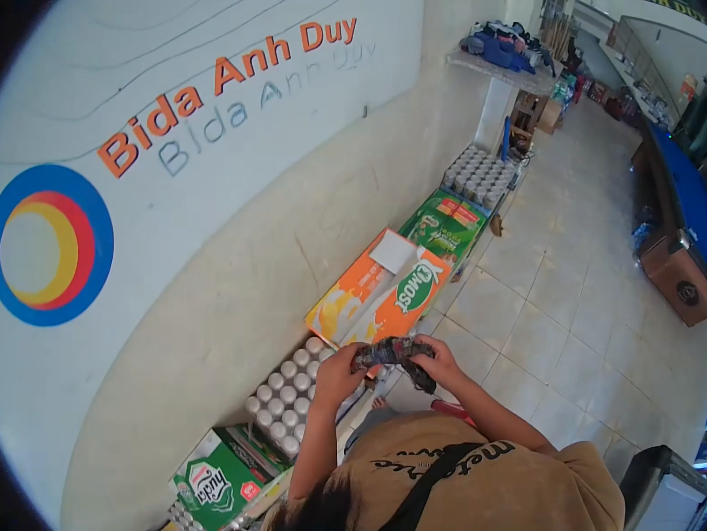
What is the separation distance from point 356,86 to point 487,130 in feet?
3.658

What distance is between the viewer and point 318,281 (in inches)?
29.39

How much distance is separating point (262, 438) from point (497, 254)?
65.25 inches

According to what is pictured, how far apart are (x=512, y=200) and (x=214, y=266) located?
6.780 ft

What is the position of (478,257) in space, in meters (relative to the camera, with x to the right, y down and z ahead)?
(0.784, -0.050, 1.573)

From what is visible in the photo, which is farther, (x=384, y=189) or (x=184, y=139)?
(x=384, y=189)

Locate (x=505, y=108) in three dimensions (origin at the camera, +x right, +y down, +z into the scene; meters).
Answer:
(0.702, -0.758, 0.978)

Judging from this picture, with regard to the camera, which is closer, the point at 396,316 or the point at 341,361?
the point at 341,361

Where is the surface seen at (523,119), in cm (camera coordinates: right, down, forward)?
(125.4, -112.5, 152.9)

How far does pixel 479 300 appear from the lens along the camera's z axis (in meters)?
1.463

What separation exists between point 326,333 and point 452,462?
575mm

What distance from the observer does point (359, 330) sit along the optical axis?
749mm

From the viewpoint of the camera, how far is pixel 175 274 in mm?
301

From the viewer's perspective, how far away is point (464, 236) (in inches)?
40.17

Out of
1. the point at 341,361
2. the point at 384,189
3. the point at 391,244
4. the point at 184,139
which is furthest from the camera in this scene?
the point at 391,244

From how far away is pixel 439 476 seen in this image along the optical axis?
0.658ft

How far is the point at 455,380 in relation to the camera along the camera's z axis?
403 mm

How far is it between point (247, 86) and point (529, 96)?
200.6 cm

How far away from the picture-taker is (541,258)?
59.44 inches

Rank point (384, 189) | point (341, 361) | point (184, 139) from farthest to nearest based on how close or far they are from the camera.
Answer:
point (384, 189), point (341, 361), point (184, 139)

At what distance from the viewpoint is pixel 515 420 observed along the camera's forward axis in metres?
0.342

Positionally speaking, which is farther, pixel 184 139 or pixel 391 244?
pixel 391 244

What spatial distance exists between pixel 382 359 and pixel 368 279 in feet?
1.347
